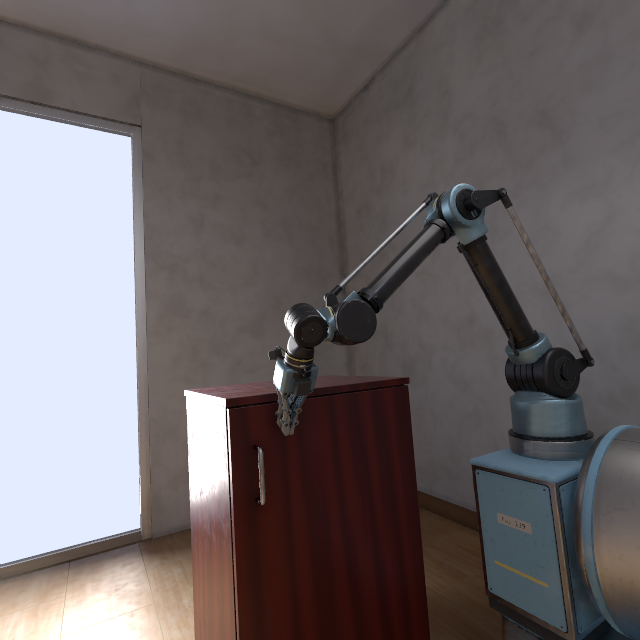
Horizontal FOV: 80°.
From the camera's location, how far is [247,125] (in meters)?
2.574

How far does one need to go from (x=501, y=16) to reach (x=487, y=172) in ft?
2.240

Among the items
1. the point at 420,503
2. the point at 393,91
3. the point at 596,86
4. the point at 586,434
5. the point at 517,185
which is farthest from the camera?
the point at 393,91

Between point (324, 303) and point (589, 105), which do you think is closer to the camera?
point (589, 105)

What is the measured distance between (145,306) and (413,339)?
153.7 centimetres

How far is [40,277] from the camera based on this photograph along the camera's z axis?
77.15 inches

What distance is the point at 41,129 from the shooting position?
6.675ft

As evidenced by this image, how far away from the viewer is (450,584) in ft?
4.801

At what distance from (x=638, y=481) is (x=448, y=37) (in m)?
2.175

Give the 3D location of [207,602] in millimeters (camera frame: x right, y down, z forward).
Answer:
(-313, 786, 1066)

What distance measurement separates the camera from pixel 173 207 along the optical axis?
2.266m

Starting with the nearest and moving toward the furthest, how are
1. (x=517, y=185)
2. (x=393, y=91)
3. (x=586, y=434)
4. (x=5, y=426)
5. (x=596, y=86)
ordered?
1. (x=586, y=434)
2. (x=596, y=86)
3. (x=517, y=185)
4. (x=5, y=426)
5. (x=393, y=91)

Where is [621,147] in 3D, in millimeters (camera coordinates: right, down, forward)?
(1059, -606, 1346)

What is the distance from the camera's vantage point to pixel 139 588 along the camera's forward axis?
1576 millimetres

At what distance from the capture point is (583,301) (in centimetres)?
145.6

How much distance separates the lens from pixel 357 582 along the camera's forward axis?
999mm

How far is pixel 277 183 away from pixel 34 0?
1473mm

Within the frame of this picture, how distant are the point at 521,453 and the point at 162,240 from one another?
2.047 metres

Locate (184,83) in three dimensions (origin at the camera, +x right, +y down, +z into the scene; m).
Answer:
(-0.844, -1.473, 2.386)

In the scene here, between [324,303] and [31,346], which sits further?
[324,303]

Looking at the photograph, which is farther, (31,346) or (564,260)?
(31,346)

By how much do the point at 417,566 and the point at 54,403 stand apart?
6.039 feet

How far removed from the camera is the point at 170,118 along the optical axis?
7.601 ft
